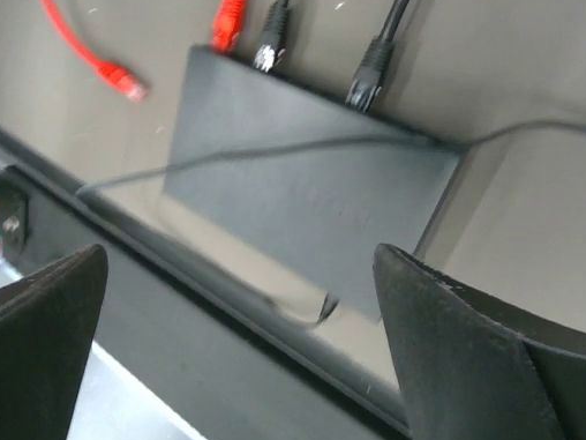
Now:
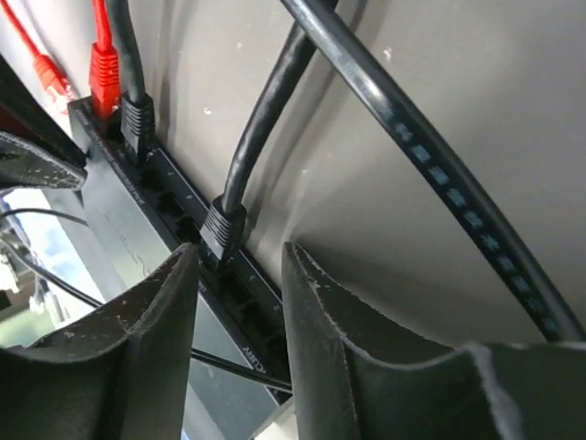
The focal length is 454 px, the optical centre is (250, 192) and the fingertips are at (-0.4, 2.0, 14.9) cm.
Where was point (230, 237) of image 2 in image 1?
[386, 65]
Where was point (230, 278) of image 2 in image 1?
[379, 116]
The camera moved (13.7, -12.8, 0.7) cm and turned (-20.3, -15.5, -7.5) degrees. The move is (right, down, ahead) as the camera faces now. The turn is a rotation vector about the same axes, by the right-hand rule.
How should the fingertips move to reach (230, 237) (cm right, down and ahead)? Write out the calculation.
Same point in image 1: (386, 65)
Lens distortion: small
Without the rotation = (386, 65) rotated by (20.3, 15.5, 7.5) degrees = (618, -139)
Disparity in x = 618 - 230 = 388 px
Pixels from centre = 618 - 250 = 368 px
Depth = (focal length · move right - pixels from centre · move ahead) / disparity = (454 · 13.7 - 368 · 0.7) / 388 = (6219.8 - 257.6) / 388 = 5962.2 / 388 = 15.4 cm
Right of the camera = (x - centre x) · depth / focal length = (230 - 250) · 15.4 / 454 = -0.7 cm
Down from the camera = (y - centre y) · depth / focal length = (237 - 192) · 15.4 / 454 = 1.5 cm
Offset = (right, down, depth) - fingertips = (-0.7, 1.5, 15.4) - (-0.4, 2.0, 14.9) = (-0.3, -0.5, 0.5) cm
If I closed now, would that point be between the fingertips? maybe
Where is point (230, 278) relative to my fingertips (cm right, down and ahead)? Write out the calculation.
Same point in image 1: (379, 116)
Lens distortion: small
Without the rotation = (379, 116) rotated by (20.3, 15.5, 7.5) degrees = (583, -60)
Disparity in x = 583 - 230 = 353 px
Pixels from centre = 583 - 250 = 333 px
Depth = (focal length · move right - pixels from centre · move ahead) / disparity = (454 · 13.7 - 333 · 0.7) / 353 = (6219.8 - 233.1) / 353 = 5986.7 / 353 = 17.0 cm
Right of the camera = (x - centre x) · depth / focal length = (230 - 250) · 17.0 / 454 = -0.7 cm
Down from the camera = (y - centre y) · depth / focal length = (278 - 192) · 17.0 / 454 = 3.2 cm
Offset = (right, down, depth) - fingertips = (-0.7, 3.2, 17.0) - (-0.4, 2.0, 14.9) = (-0.3, 1.2, 2.1) cm
If I closed now, would that point be between the fingertips? no
